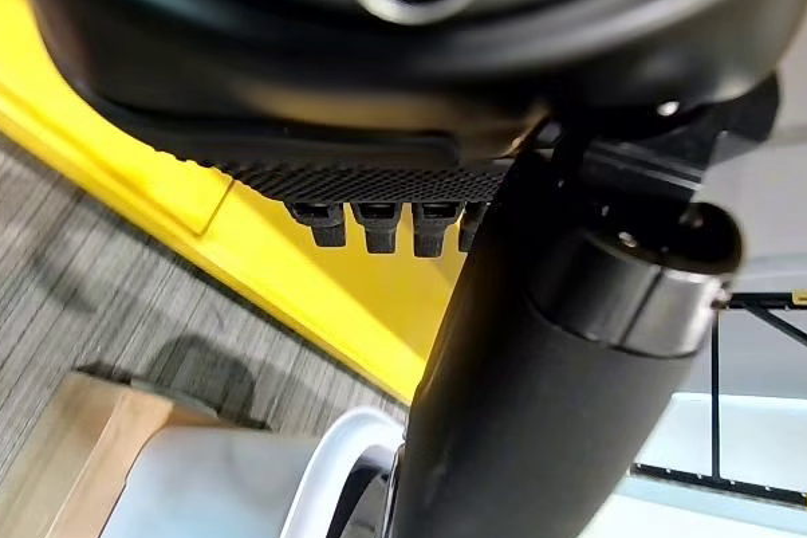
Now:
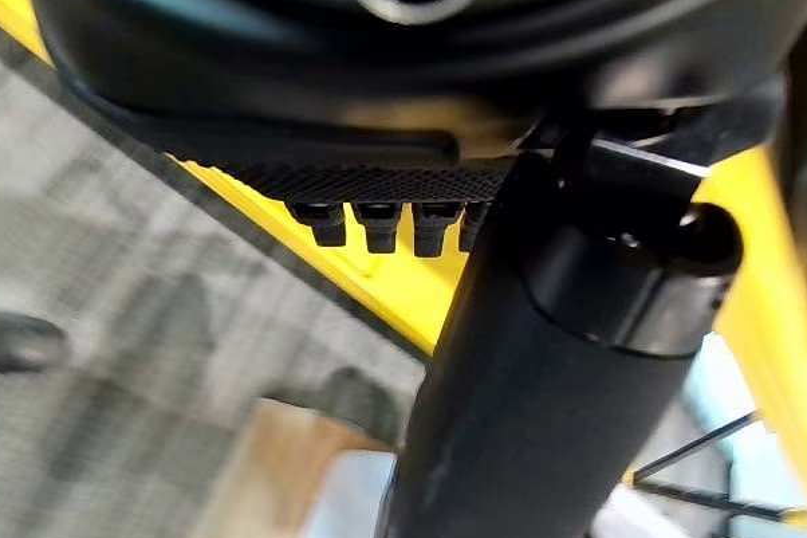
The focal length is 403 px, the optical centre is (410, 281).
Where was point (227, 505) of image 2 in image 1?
[22, 492]
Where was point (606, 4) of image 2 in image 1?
on the gripper
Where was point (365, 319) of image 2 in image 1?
[210, 283]
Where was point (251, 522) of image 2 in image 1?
[48, 511]
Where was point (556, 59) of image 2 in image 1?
on the gripper
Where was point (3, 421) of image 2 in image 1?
out of view
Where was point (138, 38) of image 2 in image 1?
on the gripper
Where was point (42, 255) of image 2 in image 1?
out of view
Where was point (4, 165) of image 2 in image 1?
out of view
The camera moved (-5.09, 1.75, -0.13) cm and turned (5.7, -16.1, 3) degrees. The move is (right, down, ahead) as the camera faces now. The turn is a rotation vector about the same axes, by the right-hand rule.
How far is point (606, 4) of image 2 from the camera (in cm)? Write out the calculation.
Same point in image 1: it moves with the camera, so can't triangulate
Estimated depth ≈ 4.1 cm
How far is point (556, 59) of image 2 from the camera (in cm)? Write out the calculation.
Same point in image 1: it moves with the camera, so can't triangulate
Estimated depth ≈ 4.4 cm
